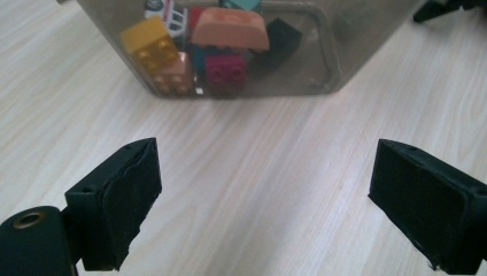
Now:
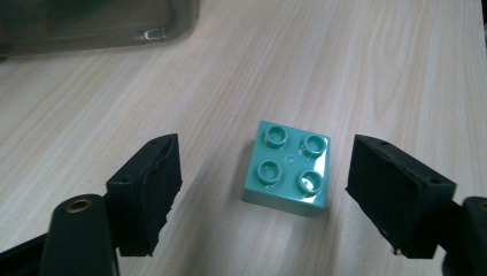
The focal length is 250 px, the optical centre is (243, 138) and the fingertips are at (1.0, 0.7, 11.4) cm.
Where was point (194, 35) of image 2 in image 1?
[342, 89]
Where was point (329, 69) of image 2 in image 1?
[429, 122]
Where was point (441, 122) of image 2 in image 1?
out of view
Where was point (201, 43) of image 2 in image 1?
[347, 95]
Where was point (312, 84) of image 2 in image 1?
[418, 132]
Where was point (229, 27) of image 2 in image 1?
[363, 84]
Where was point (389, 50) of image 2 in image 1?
[474, 110]
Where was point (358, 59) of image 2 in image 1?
[451, 116]
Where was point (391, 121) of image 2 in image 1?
[469, 163]
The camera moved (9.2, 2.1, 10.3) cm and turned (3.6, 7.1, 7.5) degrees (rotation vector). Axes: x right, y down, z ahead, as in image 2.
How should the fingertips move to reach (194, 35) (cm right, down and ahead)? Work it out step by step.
Match in image 1: (342, 89)
Lens distortion: small
Corrected for the turn = (342, 89) rotated by (-3.6, -7.1, -7.5) degrees = (301, 97)
Parallax in x = 301 - 194 = 107 px
Pixels from centre = 301 - 243 = 58 px
Depth = (focal length * move right - pixels from centre * move ahead) / parallax = (250 * 9.2 - 58 * 10.3) / 107 = (2300 - 597.4) / 107 = 1702.6 / 107 = 15.9 cm
Right of the camera = (x - centre x) * depth / focal length = (194 - 243) * 15.9 / 250 = -3.1 cm
Down from the camera = (y - centre y) * depth / focal length = (35 - 138) * 15.9 / 250 = -6.6 cm
From the fingertips = (right, down, depth) - fingertips = (-3.1, -6.6, 15.9) - (1.0, 0.7, 11.4) = (-4.1, -7.3, 4.5) cm
Between the fingers? no
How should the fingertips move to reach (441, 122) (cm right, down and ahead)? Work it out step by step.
Match in image 1: out of view, so can't triangulate
Estimated depth ≈ 14.3 cm
Right of the camera ≈ 11.5 cm
Down from the camera ≈ -0.9 cm
From the fingertips = (right, down, depth) - fingertips = (11.5, -0.9, 14.3) - (1.0, 0.7, 11.4) = (10.5, -1.6, 2.9) cm
Between the fingers? no
